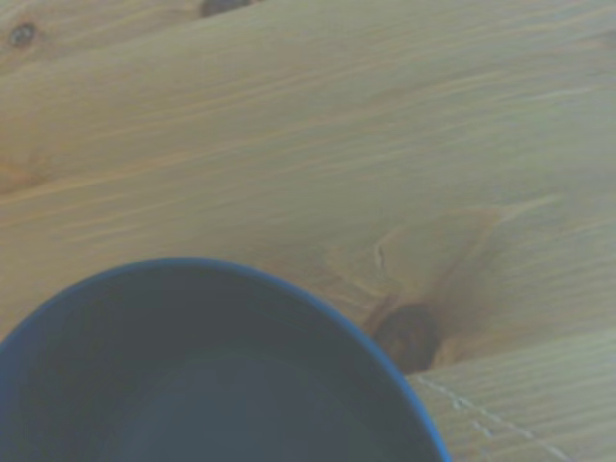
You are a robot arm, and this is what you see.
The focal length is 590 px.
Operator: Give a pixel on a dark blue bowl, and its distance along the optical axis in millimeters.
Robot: (192, 384), 195 mm
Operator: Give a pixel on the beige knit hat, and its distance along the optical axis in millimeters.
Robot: I can't answer that: there isn't a beige knit hat in the photo.
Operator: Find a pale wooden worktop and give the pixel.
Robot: (289, 124)
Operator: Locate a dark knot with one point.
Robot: (408, 337)
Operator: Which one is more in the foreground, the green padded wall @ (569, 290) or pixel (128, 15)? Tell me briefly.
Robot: I can't find the green padded wall in this picture.
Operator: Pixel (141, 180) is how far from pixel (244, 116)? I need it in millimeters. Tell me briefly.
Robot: Somewhere around 43 mm.
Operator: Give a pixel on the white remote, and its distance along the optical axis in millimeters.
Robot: This photo doesn't show any white remote.
